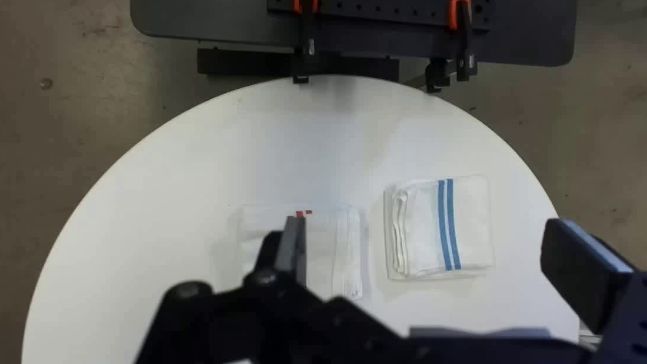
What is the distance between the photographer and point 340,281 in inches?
25.16

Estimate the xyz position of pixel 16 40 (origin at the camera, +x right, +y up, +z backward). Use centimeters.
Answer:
(-92.2, 42.5, -134.6)

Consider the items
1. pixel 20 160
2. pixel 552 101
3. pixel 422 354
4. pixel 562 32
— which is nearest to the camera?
pixel 422 354

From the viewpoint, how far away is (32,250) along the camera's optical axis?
137.6 centimetres

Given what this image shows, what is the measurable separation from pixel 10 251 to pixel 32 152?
1.031ft

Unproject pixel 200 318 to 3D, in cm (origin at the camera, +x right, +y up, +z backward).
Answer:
(-2.8, -3.1, -10.0)

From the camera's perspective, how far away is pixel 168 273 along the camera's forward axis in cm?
67.4

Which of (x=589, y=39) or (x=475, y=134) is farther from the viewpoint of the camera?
(x=589, y=39)

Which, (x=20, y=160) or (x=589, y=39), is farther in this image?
(x=589, y=39)

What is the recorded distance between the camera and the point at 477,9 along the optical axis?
0.589m

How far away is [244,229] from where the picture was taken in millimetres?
644

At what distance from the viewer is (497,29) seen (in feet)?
1.953

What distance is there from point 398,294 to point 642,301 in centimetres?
65.0

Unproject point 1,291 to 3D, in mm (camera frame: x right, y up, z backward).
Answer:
(-995, -341, -1376)

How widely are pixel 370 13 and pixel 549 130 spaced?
1.334 metres

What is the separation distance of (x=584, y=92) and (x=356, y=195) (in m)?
1.389

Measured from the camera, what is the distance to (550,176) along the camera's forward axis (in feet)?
5.388

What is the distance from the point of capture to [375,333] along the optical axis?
88 mm

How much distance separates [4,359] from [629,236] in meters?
2.302

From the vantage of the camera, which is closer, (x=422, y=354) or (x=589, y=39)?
(x=422, y=354)

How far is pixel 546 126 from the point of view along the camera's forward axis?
162.4 centimetres

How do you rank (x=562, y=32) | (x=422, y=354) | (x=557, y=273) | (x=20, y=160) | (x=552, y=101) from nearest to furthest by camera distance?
1. (x=422, y=354)
2. (x=557, y=273)
3. (x=562, y=32)
4. (x=20, y=160)
5. (x=552, y=101)

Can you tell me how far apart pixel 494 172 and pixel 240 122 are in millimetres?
430
